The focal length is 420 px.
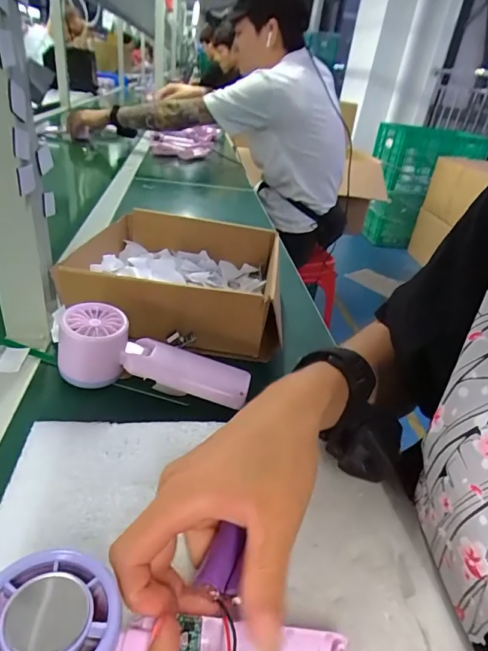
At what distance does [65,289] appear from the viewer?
0.390 m

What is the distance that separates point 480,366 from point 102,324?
278 mm

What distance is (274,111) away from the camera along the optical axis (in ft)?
3.838

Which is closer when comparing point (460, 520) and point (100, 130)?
point (460, 520)

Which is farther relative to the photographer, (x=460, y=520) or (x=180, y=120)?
(x=180, y=120)

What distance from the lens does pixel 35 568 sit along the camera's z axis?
0.581 ft

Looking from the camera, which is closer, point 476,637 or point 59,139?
point 476,637

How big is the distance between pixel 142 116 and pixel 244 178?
14.01 inches

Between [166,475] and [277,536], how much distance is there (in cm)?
6.3

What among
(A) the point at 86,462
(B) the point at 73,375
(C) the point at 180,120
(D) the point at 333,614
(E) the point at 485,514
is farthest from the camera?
(C) the point at 180,120

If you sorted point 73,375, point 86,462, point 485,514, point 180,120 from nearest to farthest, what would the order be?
point 485,514 → point 86,462 → point 73,375 → point 180,120

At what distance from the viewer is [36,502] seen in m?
0.259

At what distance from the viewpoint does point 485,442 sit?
0.212 metres

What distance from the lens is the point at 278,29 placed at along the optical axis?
4.391 ft

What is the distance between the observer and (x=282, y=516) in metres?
0.201

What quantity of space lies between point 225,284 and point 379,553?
364 mm

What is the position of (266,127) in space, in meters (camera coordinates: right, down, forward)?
(0.063, -0.559, 1.184)

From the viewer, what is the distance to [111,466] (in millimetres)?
289

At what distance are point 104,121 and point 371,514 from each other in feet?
4.301

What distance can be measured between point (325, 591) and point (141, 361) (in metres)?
0.210

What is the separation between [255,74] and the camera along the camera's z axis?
1.114 m

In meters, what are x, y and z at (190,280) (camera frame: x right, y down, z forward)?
(-0.067, -0.056, 0.528)

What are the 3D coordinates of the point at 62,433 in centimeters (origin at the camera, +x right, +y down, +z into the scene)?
(-13.2, 7.9, 30.6)
